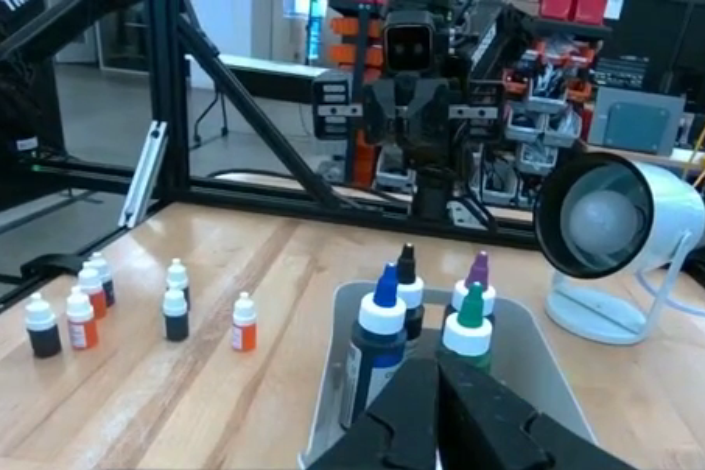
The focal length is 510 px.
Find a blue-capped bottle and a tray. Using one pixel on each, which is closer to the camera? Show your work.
Blue-capped bottle: pixel (374, 360), depth ≈ 30.4 cm
Tray: pixel (526, 368), depth ≈ 34.3 cm
Comparison: 30.4 < 34.3
Closer: blue-capped bottle
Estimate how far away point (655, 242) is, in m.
0.413
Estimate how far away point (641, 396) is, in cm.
41.9
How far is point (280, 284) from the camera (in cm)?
52.1
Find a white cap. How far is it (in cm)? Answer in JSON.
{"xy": [42, 318], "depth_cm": 36.2}
